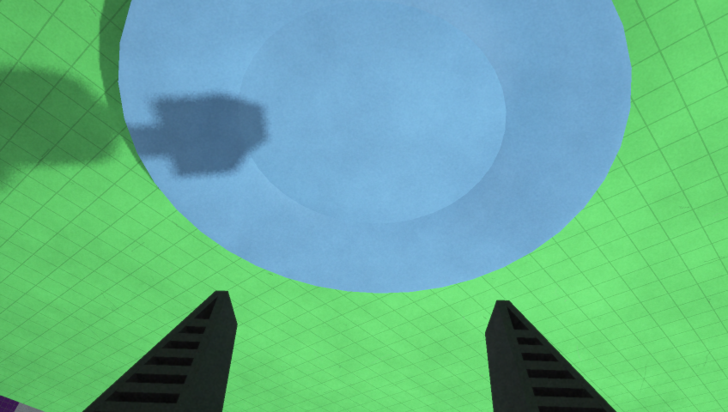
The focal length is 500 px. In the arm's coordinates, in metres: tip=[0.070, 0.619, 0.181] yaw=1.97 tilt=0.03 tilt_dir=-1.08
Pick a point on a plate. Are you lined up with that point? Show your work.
Plate: at (376, 129)
Spot straight below the gripper: (376, 110)
Gap right in the image ~ 0.001 m
Gap up in the image ~ -0.009 m
Image right, in the arm's axes = (cos(yaw), sin(yaw)) = (cos(1.97), sin(1.97)) = (-0.389, 0.921)
Image up, in the arm's axes = (-sin(yaw), cos(yaw)) = (-0.921, -0.389)
Move = gap right * image right + gap up * image up = 0.001 * (-0.389, 0.921) + (-0.009) * (-0.921, -0.389) = (0.008, 0.004) m
Target = tip + move = (0.070, 0.619) + (0.008, 0.004) = (0.078, 0.623) m
Length of the move = sqrt(0.008**2 + 0.004**2) = 0.009 m
Lined up (within 0.02 m)? 0.009 < 0.02, so yes
